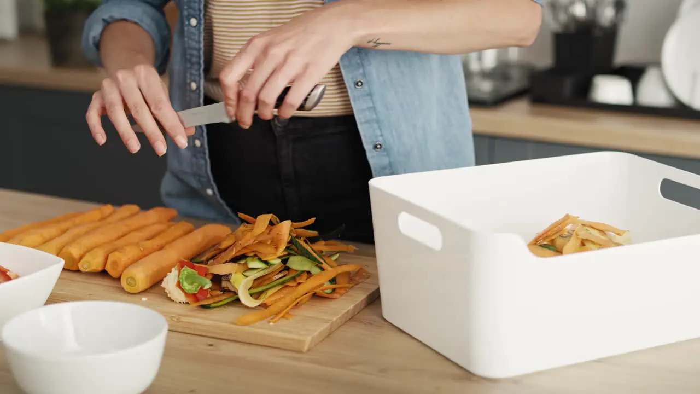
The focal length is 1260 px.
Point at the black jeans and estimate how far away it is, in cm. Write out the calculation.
Pixel: (296, 172)
Endpoints: (208, 144), (369, 194)
Span in pixels = √((369 - 208)² + (194 - 144)²) = 169 px
Physical span ≈ 24.7 cm
Distance = focal length × physical span / span in pixels = 1260 × 24.7 / 169 = 184.2 cm
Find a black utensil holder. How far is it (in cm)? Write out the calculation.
Pixel: (585, 50)
Endpoints: (554, 55), (616, 45)
Span in pixels = √((616 - 554)² + (55 - 45)²) = 63 px
Physical span ≈ 13.2 cm
Distance = focal length × physical span / span in pixels = 1260 × 13.2 / 63 = 264.0 cm
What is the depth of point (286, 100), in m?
1.476
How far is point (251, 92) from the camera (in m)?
1.470
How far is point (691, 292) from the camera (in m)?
1.363
